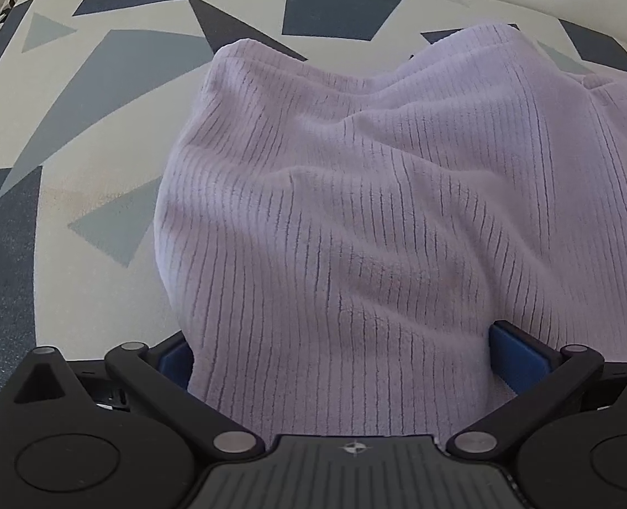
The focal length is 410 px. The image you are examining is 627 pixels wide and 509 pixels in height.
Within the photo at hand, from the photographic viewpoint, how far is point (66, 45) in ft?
0.814

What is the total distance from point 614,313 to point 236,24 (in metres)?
0.287

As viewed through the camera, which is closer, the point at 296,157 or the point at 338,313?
the point at 338,313

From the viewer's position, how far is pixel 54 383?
81mm

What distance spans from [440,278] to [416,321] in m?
0.017

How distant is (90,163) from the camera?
0.197 meters

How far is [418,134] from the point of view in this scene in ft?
0.544

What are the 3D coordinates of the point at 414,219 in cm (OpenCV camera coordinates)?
(3.4, -1.2, 13.7)

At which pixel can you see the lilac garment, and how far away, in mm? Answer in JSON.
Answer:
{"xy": [379, 203], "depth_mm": 139}

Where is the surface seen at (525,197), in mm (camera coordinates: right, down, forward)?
(85, -22, 150)

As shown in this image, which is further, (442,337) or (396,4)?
(396,4)

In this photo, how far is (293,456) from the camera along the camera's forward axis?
0.060m

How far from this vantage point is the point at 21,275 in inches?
6.54

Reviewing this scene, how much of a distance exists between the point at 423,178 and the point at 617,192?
0.297 ft

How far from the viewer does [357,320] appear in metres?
0.123

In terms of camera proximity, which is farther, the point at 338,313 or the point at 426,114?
the point at 426,114

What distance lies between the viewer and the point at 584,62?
277 mm

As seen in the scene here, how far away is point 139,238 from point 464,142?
15.0 cm
